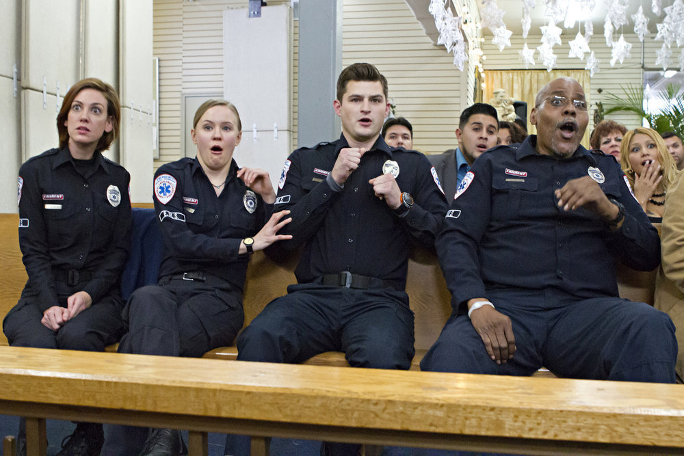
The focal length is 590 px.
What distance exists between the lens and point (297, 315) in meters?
2.16

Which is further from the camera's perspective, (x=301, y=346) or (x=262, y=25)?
(x=262, y=25)

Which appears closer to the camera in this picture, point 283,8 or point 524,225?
point 524,225

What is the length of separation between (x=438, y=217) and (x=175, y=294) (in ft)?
3.68

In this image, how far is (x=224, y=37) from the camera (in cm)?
952

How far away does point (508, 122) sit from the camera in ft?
16.3

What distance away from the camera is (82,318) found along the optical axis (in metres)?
2.31

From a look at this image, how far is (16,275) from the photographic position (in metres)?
2.81

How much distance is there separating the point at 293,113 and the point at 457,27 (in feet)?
10.9

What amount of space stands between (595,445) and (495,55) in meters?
14.3

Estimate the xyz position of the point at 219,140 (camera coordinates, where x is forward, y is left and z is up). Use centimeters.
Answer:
(257, 53, 38)

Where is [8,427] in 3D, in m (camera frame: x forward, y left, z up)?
(1.38, 0.78, -0.47)

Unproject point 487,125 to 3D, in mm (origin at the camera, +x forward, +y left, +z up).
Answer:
(4020, -992, 700)

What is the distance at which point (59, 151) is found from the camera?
2590 millimetres

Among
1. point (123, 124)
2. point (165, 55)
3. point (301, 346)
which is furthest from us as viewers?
point (165, 55)

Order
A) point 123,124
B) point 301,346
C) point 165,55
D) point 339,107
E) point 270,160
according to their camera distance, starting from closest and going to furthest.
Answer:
point 301,346 → point 339,107 → point 123,124 → point 270,160 → point 165,55

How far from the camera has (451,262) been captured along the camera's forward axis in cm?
217

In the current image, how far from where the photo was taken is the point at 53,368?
1119 millimetres

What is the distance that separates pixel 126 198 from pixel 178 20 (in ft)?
32.6

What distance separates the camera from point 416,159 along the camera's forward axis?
257 cm

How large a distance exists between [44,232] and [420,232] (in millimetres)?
1574

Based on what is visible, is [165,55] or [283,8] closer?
[283,8]

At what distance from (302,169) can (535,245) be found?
103 cm
